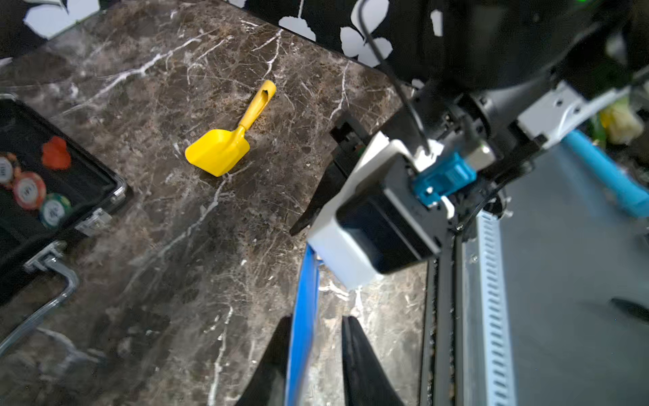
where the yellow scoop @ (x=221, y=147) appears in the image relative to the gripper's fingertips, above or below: above
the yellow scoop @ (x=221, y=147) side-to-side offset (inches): 5.9 to the left
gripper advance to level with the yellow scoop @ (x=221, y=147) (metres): 0.286
